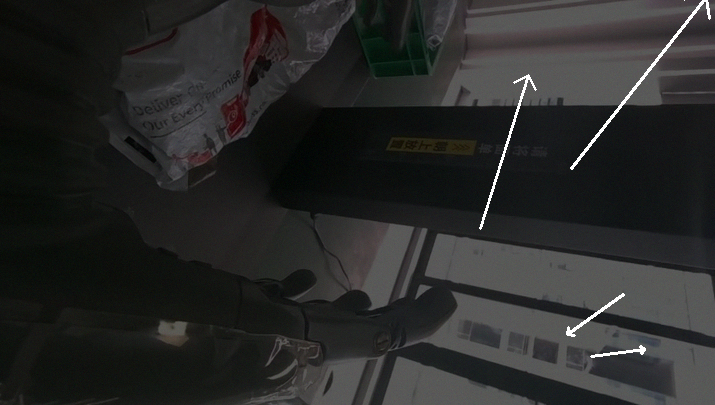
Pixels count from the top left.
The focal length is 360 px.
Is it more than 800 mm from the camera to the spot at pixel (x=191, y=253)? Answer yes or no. No.
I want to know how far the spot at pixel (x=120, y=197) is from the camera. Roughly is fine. 253 mm.
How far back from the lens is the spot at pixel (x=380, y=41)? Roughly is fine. 569 mm.
